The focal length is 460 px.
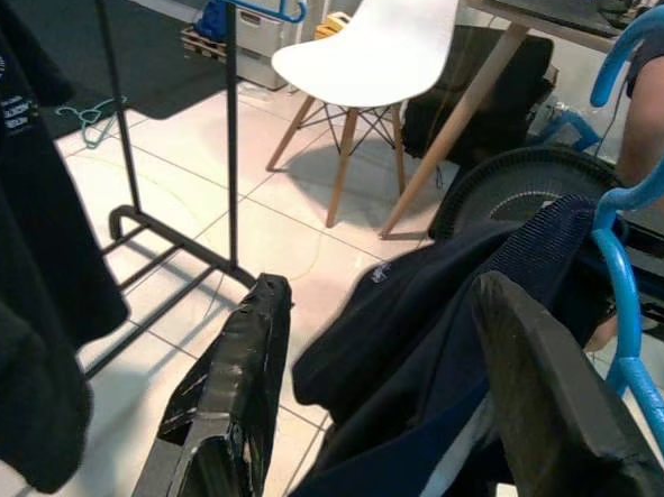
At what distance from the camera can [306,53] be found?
133.7 cm

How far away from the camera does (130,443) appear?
0.836 metres

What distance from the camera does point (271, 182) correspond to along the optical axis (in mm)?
1449

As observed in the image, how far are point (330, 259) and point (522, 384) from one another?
1.173m

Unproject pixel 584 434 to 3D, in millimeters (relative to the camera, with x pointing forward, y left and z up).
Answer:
(63, -35, -26)

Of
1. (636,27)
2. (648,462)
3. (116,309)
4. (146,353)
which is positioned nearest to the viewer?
(648,462)

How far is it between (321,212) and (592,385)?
1.327 m

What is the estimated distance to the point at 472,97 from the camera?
46.11 inches

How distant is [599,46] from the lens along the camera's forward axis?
1.005 metres

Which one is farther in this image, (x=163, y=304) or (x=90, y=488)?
(x=163, y=304)

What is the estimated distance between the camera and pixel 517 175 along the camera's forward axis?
81.4 centimetres

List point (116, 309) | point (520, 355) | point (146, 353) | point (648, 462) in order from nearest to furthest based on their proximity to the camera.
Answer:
point (648, 462), point (520, 355), point (116, 309), point (146, 353)

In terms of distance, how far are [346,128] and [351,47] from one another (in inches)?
11.11

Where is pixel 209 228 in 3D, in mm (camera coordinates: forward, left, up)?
(1255, 335, 55)

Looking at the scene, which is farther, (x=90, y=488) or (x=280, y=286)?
(x=90, y=488)

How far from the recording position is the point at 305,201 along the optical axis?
4.625 feet

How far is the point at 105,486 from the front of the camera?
784 mm

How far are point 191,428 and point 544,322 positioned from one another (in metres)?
0.062

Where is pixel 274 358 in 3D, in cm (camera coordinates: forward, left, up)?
(8.7, 1.1, -2.1)

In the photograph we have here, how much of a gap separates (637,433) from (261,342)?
5.8 cm

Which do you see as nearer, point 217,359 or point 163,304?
point 217,359

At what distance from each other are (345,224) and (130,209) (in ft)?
1.937

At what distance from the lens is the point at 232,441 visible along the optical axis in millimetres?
65
